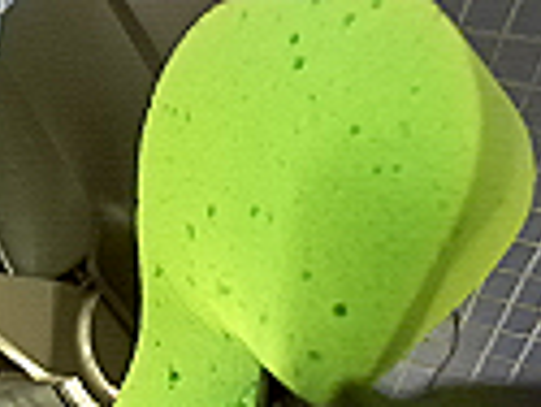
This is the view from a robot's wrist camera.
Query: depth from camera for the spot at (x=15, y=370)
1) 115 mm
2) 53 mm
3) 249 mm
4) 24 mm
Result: 3
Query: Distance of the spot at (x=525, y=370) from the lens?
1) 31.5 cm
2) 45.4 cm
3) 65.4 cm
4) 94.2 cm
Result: 3
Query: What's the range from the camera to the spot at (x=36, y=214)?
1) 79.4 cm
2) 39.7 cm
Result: 2
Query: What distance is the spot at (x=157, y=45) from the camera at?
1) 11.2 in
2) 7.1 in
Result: 1
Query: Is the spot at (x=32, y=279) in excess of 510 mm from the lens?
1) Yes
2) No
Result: 2
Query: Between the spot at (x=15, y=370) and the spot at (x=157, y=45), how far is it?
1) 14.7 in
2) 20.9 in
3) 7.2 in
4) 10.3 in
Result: 4
